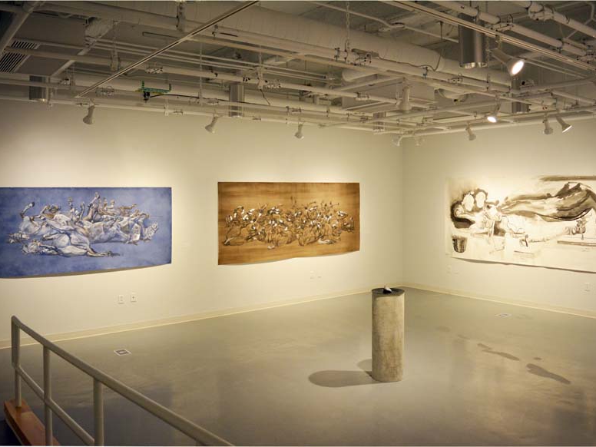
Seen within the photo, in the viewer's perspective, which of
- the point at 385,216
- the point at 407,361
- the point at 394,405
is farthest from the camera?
the point at 385,216

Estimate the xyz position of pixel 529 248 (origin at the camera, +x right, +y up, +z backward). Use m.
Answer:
(4.18, -0.45, -10.08)

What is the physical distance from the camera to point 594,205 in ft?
30.1

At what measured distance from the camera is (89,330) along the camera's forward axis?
8.22 m

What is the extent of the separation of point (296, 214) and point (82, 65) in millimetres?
4458

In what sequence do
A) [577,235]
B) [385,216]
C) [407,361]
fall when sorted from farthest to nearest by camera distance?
[385,216] > [577,235] > [407,361]

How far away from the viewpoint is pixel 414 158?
12122 mm

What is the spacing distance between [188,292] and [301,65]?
13.6 feet

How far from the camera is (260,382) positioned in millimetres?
6110

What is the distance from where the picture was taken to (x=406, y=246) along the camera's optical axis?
40.5 ft

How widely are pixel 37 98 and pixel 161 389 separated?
12.9 ft

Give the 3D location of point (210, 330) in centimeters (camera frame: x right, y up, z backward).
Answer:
(-132, -163, -848)

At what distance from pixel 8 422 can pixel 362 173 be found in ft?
26.8

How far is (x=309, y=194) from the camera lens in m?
10.7

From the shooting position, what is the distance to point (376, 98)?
773 centimetres

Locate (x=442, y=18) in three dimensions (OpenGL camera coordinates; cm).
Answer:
(104, 148, -404)

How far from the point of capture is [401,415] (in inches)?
206

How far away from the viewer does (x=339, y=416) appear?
5.18 m

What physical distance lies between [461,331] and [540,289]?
2.54 metres

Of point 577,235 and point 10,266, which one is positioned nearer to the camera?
point 10,266

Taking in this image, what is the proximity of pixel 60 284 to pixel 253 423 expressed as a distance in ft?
14.1

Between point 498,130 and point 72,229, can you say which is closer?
point 72,229

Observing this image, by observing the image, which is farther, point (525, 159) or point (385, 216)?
point (385, 216)
